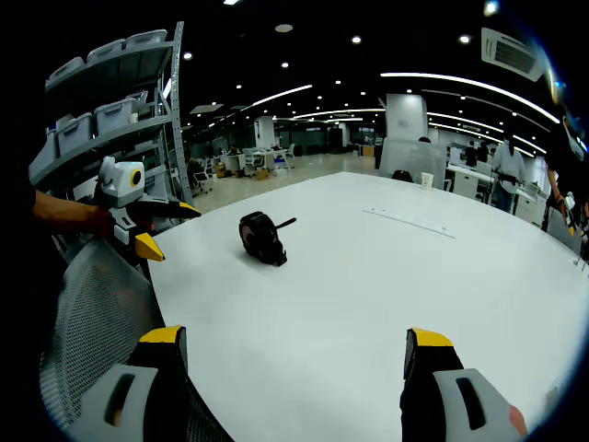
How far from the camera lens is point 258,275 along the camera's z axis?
1.085ft

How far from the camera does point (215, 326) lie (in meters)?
0.23

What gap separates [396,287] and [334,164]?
4710 mm

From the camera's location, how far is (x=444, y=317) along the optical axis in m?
0.20

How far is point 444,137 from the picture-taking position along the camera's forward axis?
4.31 metres

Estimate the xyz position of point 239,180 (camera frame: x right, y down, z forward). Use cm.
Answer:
(-136.1, -125.5, 434.5)

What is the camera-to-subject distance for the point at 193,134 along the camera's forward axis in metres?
4.85

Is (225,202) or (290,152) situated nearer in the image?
(225,202)

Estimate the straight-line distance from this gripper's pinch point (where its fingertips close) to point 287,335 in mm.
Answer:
115

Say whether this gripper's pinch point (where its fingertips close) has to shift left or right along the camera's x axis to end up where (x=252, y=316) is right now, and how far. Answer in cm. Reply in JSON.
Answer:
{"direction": "left", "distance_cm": 6.6}

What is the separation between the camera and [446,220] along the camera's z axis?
47.3 cm

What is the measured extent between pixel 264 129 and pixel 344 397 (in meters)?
6.16

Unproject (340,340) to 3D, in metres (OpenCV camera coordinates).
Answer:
(0.053, 0.128, 0.207)

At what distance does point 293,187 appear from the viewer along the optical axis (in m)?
0.85

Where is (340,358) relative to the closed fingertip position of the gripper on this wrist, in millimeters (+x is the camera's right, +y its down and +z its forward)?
(44, 78, 58)

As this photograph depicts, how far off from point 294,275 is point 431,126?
7044mm

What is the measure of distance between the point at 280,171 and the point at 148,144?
339.7cm

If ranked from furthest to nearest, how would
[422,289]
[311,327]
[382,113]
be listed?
[382,113] → [422,289] → [311,327]

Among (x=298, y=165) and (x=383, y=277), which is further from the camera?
(x=298, y=165)

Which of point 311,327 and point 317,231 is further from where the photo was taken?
point 317,231

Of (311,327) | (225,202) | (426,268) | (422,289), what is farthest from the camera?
(225,202)

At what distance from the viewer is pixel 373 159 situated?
512.3 cm

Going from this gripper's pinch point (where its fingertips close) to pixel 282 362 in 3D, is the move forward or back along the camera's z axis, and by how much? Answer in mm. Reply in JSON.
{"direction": "forward", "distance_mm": 60}

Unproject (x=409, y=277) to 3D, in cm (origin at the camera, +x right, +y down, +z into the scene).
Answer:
(19.1, 7.5, 29.0)

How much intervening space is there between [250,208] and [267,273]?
36.0cm

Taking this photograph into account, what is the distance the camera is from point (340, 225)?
0.48 meters

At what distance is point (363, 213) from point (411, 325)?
15.25 inches
